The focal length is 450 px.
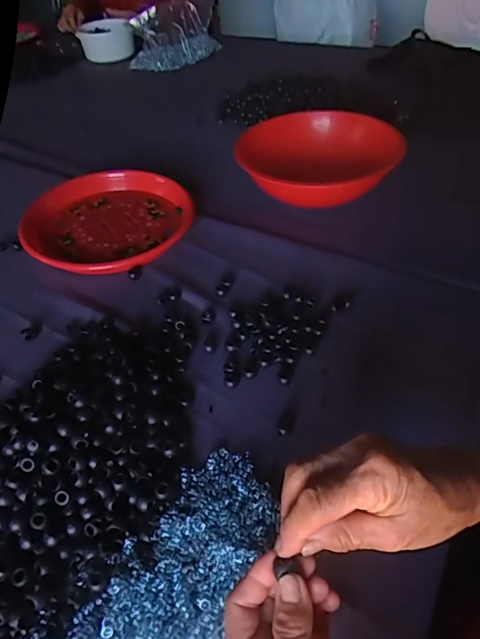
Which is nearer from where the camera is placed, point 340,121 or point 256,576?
point 256,576

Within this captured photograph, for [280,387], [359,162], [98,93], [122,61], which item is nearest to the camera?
[280,387]

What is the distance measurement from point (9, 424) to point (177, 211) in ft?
1.287

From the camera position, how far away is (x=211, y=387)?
18.28 inches

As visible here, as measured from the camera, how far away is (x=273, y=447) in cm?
41.6

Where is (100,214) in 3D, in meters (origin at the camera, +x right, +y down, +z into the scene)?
(-0.208, -0.156, 0.675)

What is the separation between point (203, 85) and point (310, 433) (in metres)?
0.879

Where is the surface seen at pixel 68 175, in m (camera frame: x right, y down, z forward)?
(-0.301, -0.254, 0.799)

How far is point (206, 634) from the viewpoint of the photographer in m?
0.309

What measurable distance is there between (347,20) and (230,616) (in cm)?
161.5

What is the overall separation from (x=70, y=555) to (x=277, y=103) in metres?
0.836

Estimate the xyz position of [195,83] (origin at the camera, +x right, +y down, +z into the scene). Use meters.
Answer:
(-0.100, -0.536, 1.028)

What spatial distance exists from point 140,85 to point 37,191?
42.4 centimetres

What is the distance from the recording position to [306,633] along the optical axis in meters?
0.243

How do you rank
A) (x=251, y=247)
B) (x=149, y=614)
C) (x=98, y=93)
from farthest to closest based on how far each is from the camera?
(x=98, y=93) → (x=251, y=247) → (x=149, y=614)

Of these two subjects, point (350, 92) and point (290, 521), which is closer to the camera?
point (290, 521)

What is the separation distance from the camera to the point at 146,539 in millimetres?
352

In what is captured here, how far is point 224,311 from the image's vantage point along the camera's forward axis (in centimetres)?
52.9

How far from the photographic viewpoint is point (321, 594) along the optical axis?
0.870 feet

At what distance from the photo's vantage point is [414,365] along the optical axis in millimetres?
483

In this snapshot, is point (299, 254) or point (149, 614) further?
point (299, 254)

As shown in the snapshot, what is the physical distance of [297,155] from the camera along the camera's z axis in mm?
725

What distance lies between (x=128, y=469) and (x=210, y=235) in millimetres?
357
